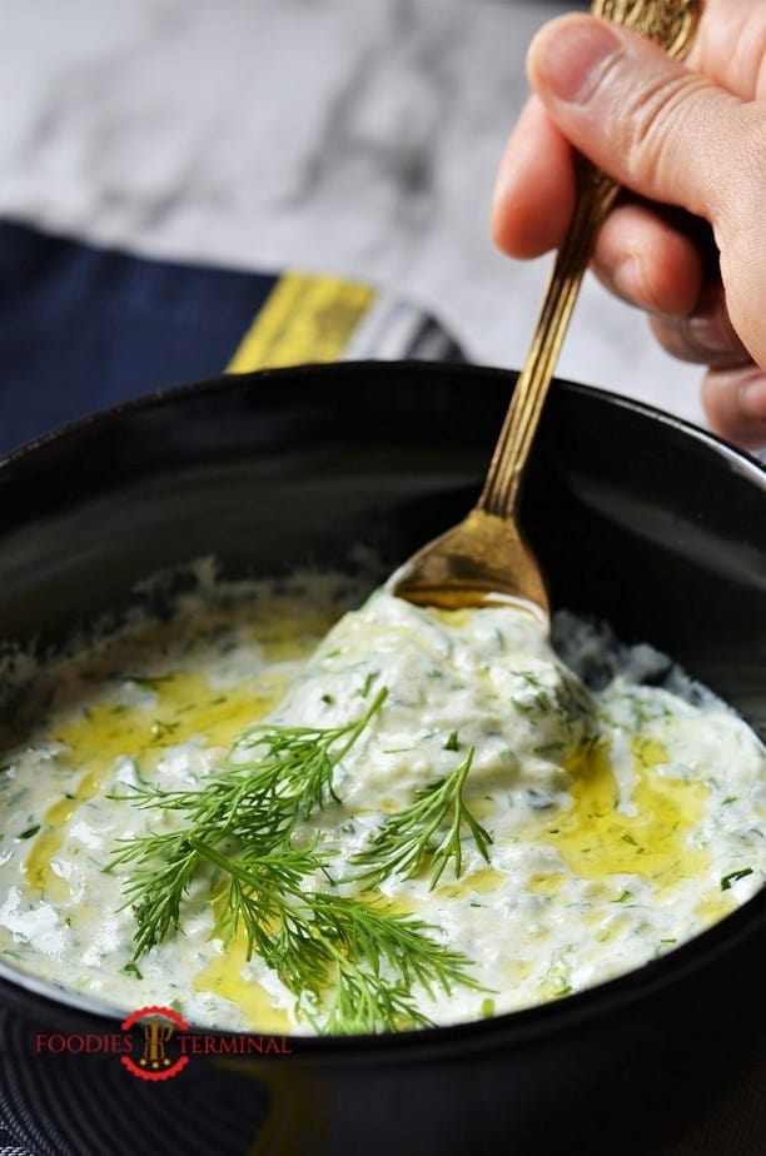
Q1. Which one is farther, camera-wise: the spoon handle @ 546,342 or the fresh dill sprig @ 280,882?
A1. the spoon handle

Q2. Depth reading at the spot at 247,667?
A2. 49.3 cm.

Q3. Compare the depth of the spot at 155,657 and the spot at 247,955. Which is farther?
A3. The more distant is the spot at 155,657.

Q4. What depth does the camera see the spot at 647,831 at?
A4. Depth: 44.5 cm.

